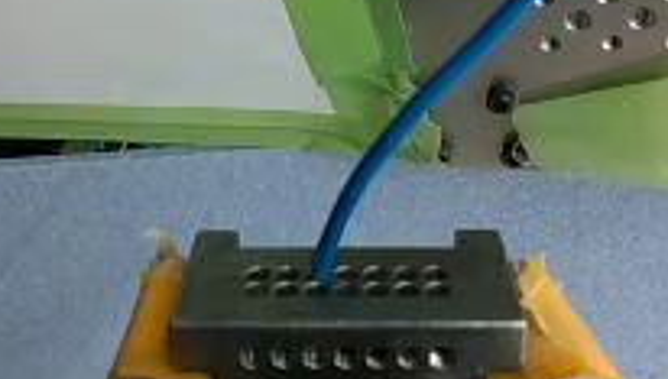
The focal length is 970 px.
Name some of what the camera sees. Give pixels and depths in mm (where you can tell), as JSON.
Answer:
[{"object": "grey perforated end block", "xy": [351, 306], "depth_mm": 113}, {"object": "blue cable", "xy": [471, 53]}]

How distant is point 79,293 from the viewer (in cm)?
51.9

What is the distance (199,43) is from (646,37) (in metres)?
0.172

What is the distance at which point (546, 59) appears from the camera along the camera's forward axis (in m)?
0.343

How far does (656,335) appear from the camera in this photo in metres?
0.472

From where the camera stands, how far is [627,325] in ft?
1.549

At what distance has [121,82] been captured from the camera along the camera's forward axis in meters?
0.429

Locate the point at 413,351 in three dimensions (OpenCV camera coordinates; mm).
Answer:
(9, 18, 112)

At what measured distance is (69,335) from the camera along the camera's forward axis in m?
0.540

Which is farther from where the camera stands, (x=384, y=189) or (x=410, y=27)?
(x=384, y=189)

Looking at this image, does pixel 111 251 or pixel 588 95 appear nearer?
pixel 588 95

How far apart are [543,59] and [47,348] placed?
1.112 ft

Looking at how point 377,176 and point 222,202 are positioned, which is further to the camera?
point 222,202

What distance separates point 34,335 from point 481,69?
315mm

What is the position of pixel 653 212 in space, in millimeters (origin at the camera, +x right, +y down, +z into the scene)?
(139, 10, 427)

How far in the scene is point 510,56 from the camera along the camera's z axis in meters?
0.346

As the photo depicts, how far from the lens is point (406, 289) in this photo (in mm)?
118

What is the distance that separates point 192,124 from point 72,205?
86 mm
